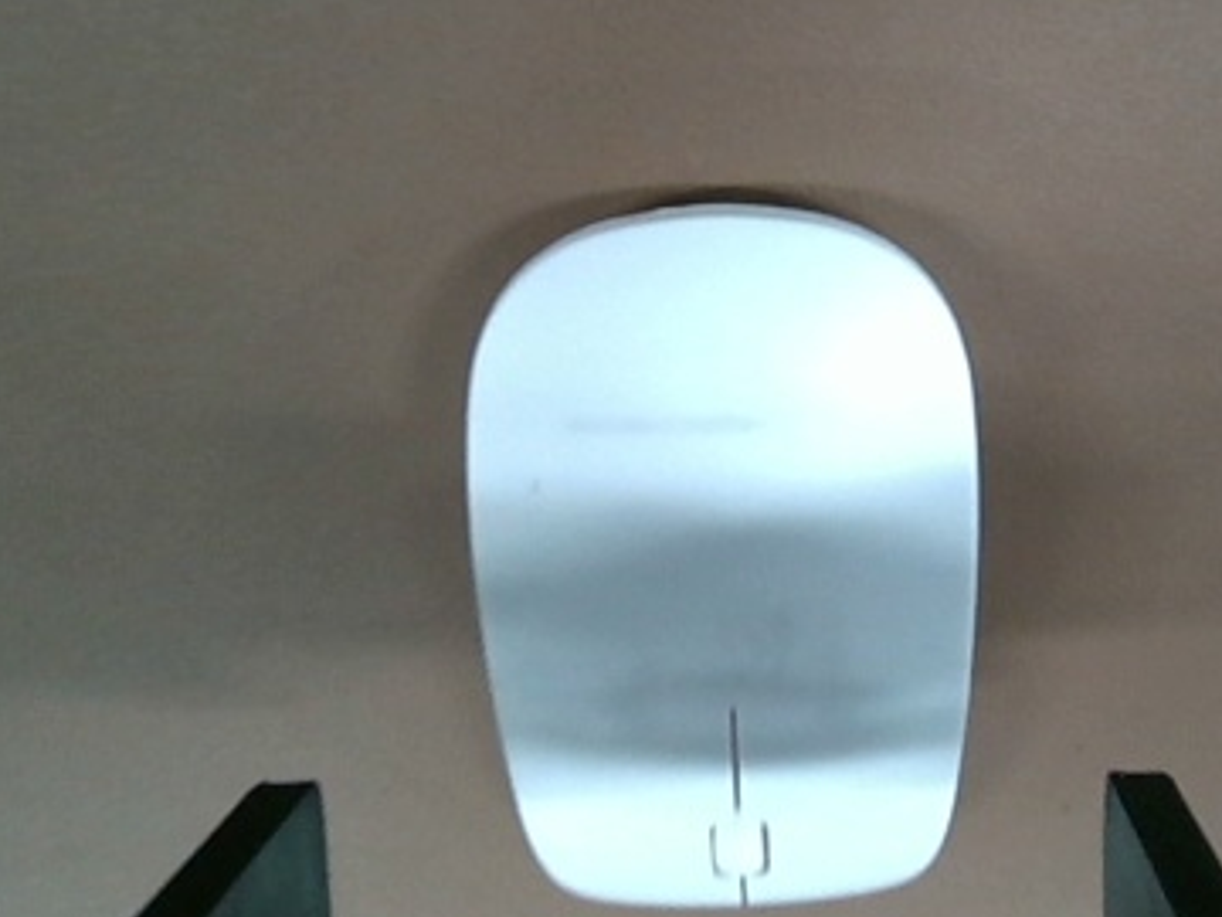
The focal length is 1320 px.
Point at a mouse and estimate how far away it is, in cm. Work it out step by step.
Pixel: (721, 548)
Opposite edges: (473, 555), (979, 555)
Size in pixels = 979 - 473 = 506 px
Real size ~ 6.1 cm
Depth = focal length * real size / size in pixels = 1320 * 6.1 / 506 = 15.9 cm
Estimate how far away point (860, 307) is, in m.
0.15
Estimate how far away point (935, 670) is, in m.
0.17
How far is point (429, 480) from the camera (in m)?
0.17
